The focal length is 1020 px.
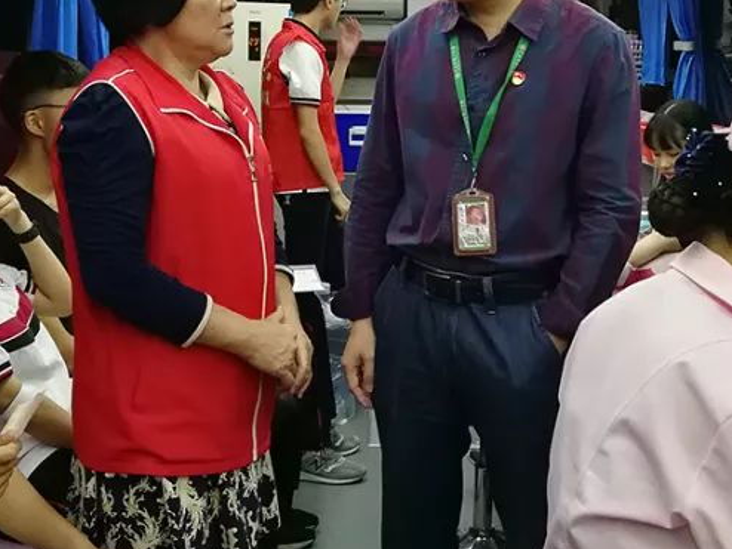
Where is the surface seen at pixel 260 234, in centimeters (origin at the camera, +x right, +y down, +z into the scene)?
(-20, -8, 191)

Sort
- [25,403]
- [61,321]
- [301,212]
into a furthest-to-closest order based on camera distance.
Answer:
[301,212]
[61,321]
[25,403]

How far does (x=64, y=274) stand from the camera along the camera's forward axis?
2703mm

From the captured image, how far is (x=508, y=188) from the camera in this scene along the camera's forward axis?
2052mm

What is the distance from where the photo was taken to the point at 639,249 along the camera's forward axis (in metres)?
3.31

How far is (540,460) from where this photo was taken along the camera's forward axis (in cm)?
206

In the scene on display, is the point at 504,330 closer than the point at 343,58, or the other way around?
the point at 504,330

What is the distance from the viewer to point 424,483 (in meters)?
2.16

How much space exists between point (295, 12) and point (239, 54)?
152cm

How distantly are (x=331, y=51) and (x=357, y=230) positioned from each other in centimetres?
654

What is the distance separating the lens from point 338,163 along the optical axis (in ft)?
15.6

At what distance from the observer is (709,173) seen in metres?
1.39

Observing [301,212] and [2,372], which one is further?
[301,212]

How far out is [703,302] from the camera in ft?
4.28

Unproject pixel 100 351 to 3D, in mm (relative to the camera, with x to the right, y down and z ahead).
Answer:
(-468, 134, 1802)

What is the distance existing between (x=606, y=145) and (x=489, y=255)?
0.32 meters

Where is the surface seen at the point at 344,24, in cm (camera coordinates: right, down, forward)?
(-12, -144, 578)

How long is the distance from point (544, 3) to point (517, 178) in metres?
0.37

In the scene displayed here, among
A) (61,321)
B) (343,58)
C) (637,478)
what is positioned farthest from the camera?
(343,58)

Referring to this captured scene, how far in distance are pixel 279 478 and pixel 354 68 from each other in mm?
7109

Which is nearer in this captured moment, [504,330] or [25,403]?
[25,403]

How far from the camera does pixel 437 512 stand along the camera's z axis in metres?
2.18

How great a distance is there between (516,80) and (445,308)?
1.59ft
